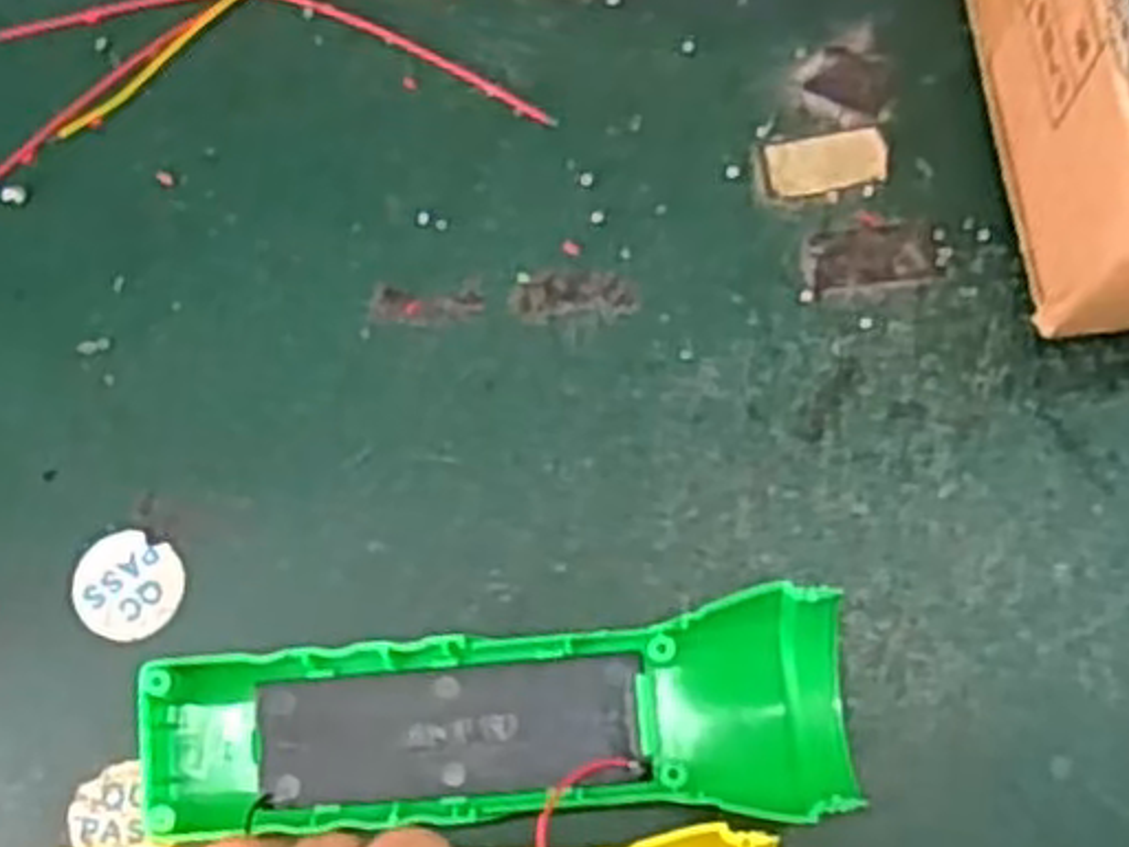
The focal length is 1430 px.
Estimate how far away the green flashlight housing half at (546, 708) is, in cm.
33.4
